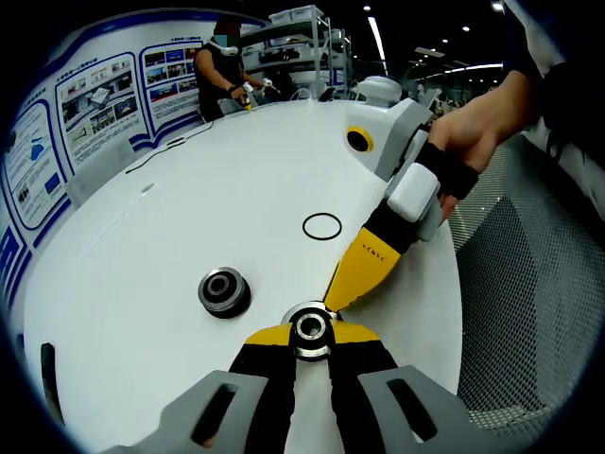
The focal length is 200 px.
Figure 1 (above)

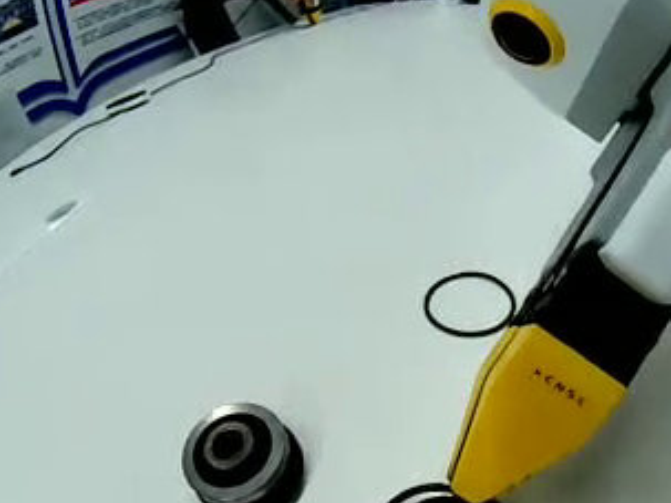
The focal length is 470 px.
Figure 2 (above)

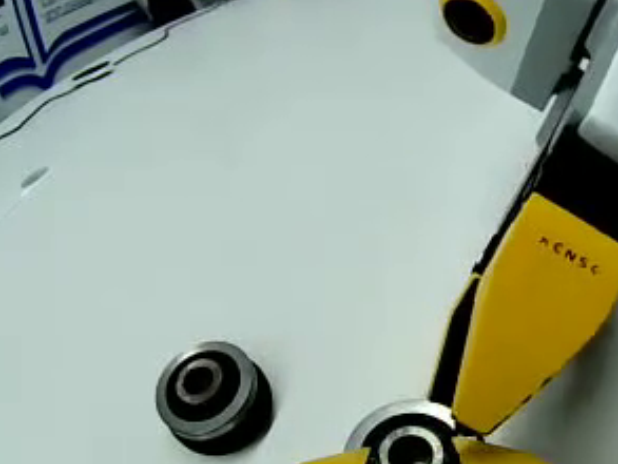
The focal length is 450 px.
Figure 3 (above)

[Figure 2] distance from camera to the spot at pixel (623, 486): 4.9 inches
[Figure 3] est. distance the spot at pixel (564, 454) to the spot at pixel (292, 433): 3.9 inches
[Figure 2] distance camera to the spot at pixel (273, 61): 33.8 inches
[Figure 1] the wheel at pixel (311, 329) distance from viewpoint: 5.1 inches
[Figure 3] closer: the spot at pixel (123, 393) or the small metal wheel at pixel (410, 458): the small metal wheel at pixel (410, 458)
